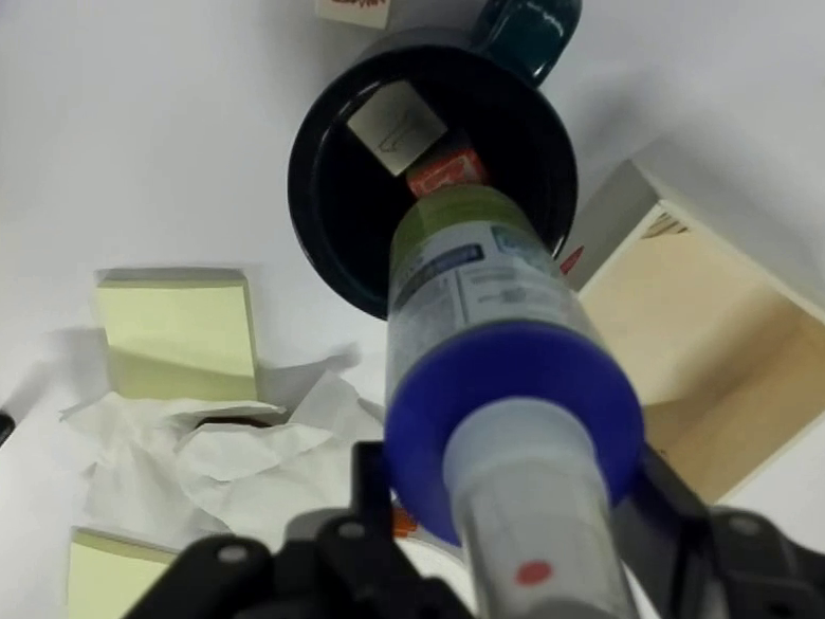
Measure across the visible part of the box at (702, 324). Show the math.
Actual size: about 14.7 cm
Endpoints: (593, 199), (801, 436)
Size in the image = sqrt((801 - 593)^2 + (436 - 199)^2) = 315 px
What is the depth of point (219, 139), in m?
0.37
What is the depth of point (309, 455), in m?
0.43
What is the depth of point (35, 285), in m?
0.41
